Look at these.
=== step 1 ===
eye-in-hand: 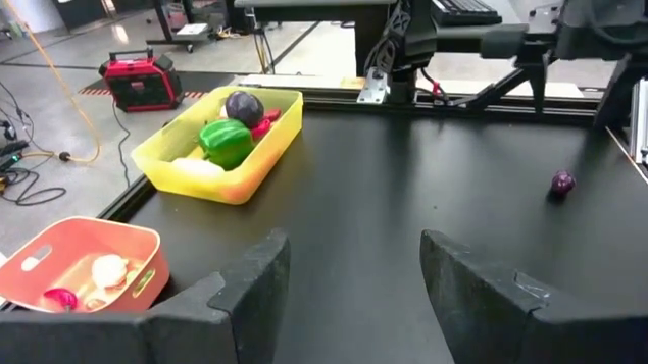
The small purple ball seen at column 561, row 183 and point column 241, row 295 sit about 49.0cm from each other.
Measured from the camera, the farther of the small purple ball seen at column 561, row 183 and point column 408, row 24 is point column 408, row 24.
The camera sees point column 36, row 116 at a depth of 281.5cm.
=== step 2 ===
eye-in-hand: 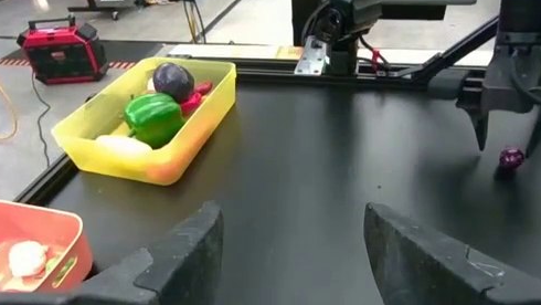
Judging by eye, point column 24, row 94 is 261.0cm from the camera.
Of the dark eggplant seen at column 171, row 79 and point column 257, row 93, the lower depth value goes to the dark eggplant seen at column 171, row 79.
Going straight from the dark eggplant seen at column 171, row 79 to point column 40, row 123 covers 217.5cm.
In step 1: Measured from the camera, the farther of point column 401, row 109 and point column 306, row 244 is point column 401, row 109.
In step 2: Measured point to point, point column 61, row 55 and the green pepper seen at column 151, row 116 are 254.9cm apart.
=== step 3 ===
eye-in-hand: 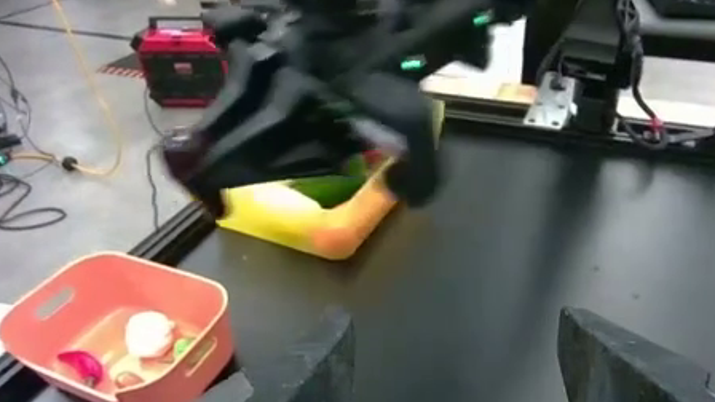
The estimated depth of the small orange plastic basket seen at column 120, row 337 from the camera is 44.4cm.
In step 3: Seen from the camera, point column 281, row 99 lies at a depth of 26.9cm.
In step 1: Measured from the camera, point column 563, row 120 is 57.5cm away.
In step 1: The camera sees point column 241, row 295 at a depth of 6.4cm.
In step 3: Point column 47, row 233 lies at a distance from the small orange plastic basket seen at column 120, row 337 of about 194.2cm.
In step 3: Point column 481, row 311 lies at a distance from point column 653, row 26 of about 67.1cm.
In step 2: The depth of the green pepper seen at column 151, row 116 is 50.0cm.
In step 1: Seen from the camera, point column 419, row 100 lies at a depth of 66.0cm.
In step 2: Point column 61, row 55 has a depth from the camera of 255.7cm.
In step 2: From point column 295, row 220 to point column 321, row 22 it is 36.6cm.
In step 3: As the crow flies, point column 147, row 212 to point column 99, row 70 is 184.7cm.
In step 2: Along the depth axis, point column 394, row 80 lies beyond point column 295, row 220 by 21.5cm.
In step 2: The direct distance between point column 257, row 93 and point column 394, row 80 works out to 24.2cm.
